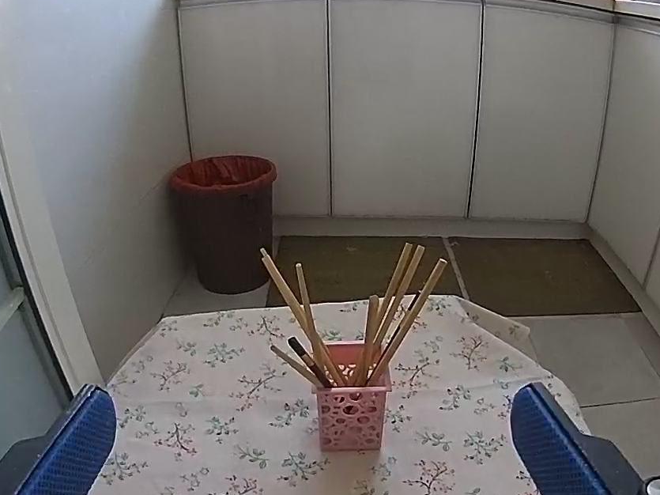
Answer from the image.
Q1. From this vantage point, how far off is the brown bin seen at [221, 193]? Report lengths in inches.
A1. Around 42.8 in.

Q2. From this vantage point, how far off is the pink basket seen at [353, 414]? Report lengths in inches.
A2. Around 18.9 in.

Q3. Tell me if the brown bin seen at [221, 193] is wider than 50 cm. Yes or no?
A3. no

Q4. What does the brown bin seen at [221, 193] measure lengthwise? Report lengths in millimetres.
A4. My estimate is 371 mm.

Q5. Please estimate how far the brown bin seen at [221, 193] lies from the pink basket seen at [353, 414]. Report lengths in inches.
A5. My estimate is 28.5 in.

